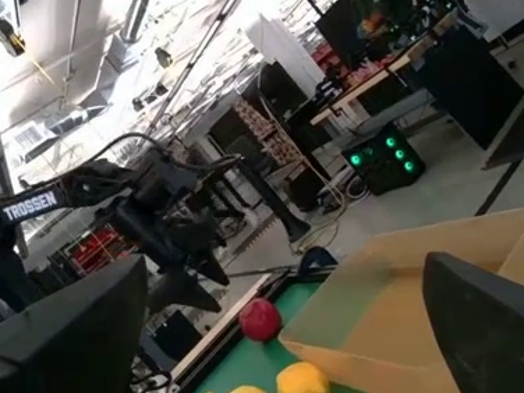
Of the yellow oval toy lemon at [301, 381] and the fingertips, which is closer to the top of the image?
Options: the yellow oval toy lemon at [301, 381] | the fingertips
the fingertips
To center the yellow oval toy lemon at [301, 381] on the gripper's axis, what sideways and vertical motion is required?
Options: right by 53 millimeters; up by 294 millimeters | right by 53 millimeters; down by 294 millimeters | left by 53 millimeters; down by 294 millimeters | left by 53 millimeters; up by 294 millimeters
right by 53 millimeters; down by 294 millimeters
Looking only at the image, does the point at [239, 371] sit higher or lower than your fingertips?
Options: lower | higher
lower
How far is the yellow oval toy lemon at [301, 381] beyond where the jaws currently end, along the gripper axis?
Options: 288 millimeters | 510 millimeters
288 millimeters
